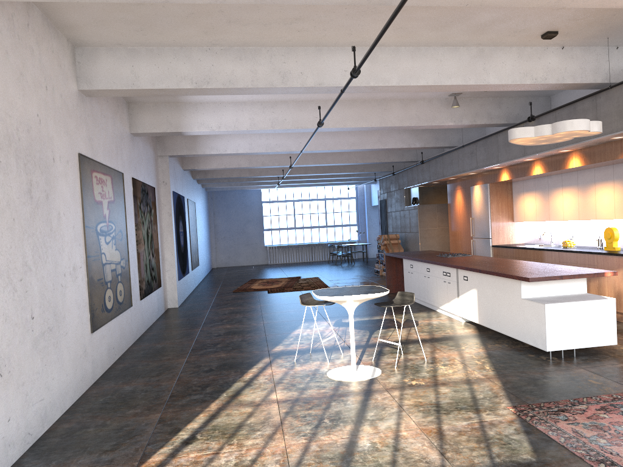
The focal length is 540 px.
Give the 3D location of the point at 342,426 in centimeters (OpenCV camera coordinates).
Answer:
(7, 153, 454)

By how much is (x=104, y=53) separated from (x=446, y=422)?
5613 mm

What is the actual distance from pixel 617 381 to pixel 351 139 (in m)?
8.76

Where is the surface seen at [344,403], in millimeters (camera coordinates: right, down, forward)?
(99, 1505, 5123)

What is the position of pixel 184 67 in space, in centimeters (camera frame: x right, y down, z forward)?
(-183, -217, 658)

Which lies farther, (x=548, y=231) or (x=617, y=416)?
(x=548, y=231)

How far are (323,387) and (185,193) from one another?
11.0 m

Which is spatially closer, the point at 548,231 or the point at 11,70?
the point at 11,70

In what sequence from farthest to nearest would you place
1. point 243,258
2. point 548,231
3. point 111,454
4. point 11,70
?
1. point 243,258
2. point 548,231
3. point 11,70
4. point 111,454

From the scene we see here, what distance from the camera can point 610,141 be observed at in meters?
8.05

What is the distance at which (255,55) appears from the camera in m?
6.71

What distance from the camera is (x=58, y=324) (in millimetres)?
5280

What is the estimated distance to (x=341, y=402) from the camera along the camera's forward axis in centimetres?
515

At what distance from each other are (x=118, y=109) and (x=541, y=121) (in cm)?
687

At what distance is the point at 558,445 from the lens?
3946mm

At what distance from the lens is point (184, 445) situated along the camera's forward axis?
170 inches

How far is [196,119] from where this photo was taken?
31.0 feet

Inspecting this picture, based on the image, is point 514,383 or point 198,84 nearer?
point 514,383

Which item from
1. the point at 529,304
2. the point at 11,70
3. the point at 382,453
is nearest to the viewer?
the point at 382,453

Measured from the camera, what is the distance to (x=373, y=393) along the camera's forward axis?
5389 millimetres

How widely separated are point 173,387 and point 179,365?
3.37ft

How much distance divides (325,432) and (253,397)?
125cm

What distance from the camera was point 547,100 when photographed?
1049 cm
